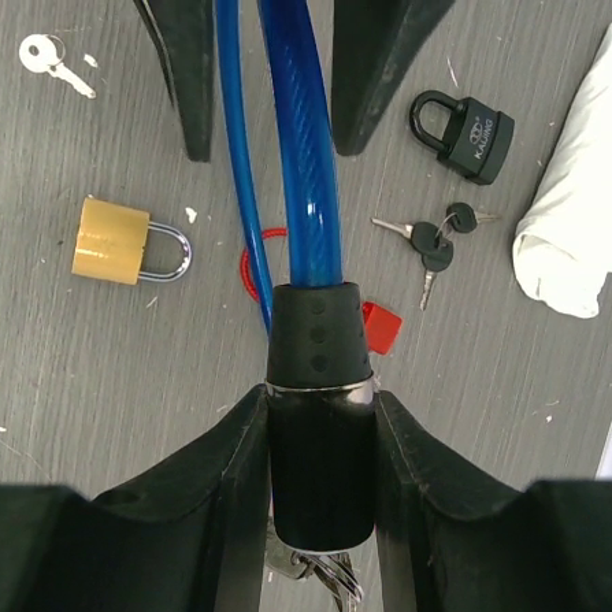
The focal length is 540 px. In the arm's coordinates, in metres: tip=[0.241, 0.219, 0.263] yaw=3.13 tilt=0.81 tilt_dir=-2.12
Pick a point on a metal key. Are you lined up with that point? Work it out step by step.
Metal key: at (39, 54)
Spot straight below the gripper: (151, 296)
Gap right in the picture ~ -0.056 m
Gap up in the picture ~ 0.144 m
Picture right, in the arm's axes = (cos(yaw), sin(yaw)) = (cos(3.13), sin(3.13)) = (-1.000, 0.012)
Picture up, in the arm's axes = (-sin(yaw), cos(yaw)) = (-0.012, -1.000)
Move = gap right * picture right + gap up * picture up = -0.056 * (-1.000, 0.012) + 0.144 * (-0.012, -1.000) = (0.054, -0.145) m
New position = tip + move = (0.241, 0.219) + (0.054, -0.145) = (0.295, 0.074) m
Distance to move = sqrt(0.054**2 + (-0.145)**2) = 0.155 m
Lined up (within 0.02 m)? 0.155 >= 0.02, so no
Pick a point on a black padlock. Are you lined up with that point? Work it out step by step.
Black padlock: at (473, 144)
Spot straight below the gripper: (151, 296)
Gap right in the picture ~ 0.244 m
Gap up in the picture ~ 0.110 m
Picture right, in the arm's axes = (cos(yaw), sin(yaw)) = (cos(3.13), sin(3.13)) = (-1.000, 0.012)
Picture up, in the arm's axes = (-sin(yaw), cos(yaw)) = (-0.012, -1.000)
Move = gap right * picture right + gap up * picture up = 0.244 * (-1.000, 0.012) + 0.110 * (-0.012, -1.000) = (-0.245, -0.107) m
New position = tip + move = (0.241, 0.219) + (-0.245, -0.107) = (-0.004, 0.112) m
Distance to move = sqrt((-0.245)**2 + (-0.107)**2) = 0.267 m
Lined up (within 0.02 m)? 0.267 >= 0.02, so no
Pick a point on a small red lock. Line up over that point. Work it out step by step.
Small red lock: at (382, 325)
Spot straight below the gripper: (151, 296)
Gap right in the picture ~ 0.171 m
Gap up in the picture ~ -0.031 m
Picture right, in the arm's axes = (cos(yaw), sin(yaw)) = (cos(3.13), sin(3.13)) = (-1.000, 0.012)
Picture up, in the arm's axes = (-sin(yaw), cos(yaw)) = (-0.012, -1.000)
Move = gap right * picture right + gap up * picture up = 0.171 * (-1.000, 0.012) + (-0.031) * (-0.012, -1.000) = (-0.171, 0.033) m
New position = tip + move = (0.241, 0.219) + (-0.171, 0.033) = (0.070, 0.252) m
Distance to move = sqrt((-0.171)**2 + 0.033**2) = 0.174 m
Lined up before moving (within 0.02 m)? 0.174 >= 0.02, so no
